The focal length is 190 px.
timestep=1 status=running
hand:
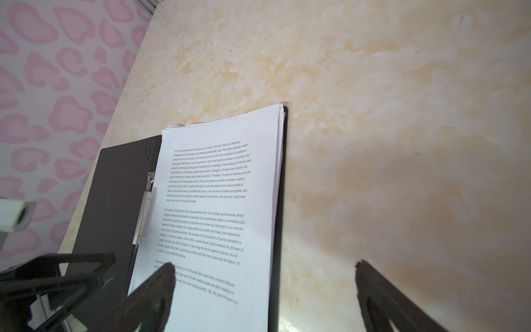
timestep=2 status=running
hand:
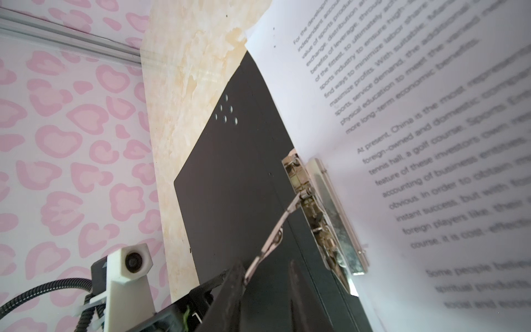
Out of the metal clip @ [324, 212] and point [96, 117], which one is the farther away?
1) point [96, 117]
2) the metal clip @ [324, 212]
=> 1) point [96, 117]
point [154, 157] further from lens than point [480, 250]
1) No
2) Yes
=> 2) Yes
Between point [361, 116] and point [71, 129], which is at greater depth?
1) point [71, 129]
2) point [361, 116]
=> 1) point [71, 129]
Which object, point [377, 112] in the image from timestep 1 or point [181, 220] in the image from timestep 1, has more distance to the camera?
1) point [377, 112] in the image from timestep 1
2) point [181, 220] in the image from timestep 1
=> 2) point [181, 220] in the image from timestep 1
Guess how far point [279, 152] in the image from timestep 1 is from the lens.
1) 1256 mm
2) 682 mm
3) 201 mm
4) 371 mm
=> 3) 201 mm
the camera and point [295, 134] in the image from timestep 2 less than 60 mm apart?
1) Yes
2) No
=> 2) No
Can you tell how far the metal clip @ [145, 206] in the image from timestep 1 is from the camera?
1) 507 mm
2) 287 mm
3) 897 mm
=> 2) 287 mm
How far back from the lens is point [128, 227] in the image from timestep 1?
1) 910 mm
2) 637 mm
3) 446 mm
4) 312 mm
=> 4) 312 mm
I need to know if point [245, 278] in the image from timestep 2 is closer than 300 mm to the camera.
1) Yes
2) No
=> 1) Yes
